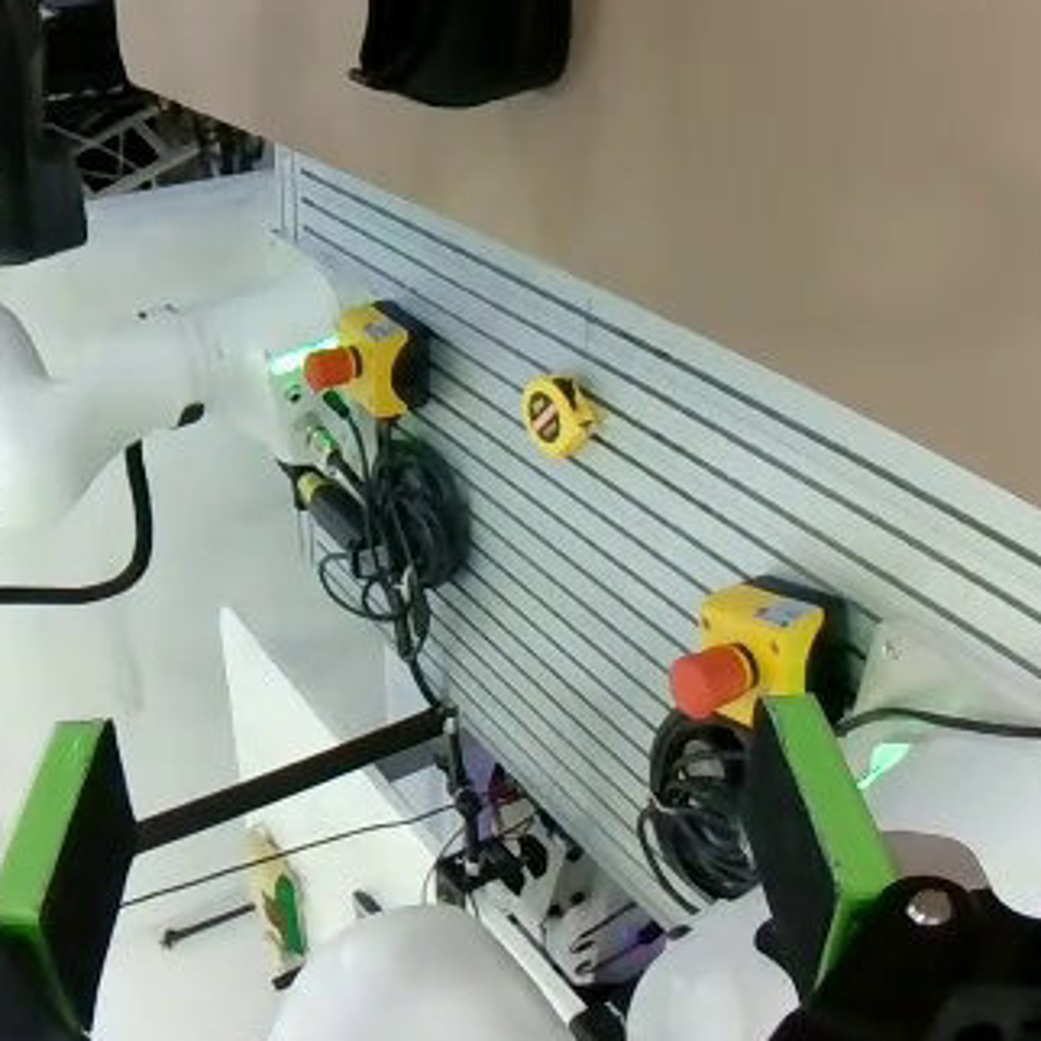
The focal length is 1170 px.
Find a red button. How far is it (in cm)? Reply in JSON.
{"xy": [709, 680], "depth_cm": 65.0}
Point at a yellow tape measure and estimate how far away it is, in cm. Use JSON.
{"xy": [557, 408], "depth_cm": 85.1}
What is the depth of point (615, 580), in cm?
87.9
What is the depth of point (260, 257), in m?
2.30
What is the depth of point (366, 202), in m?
1.08
